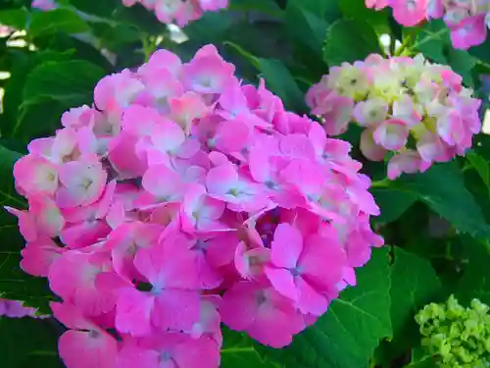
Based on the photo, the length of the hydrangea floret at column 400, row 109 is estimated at 114 mm.
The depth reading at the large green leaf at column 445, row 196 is 712 mm.
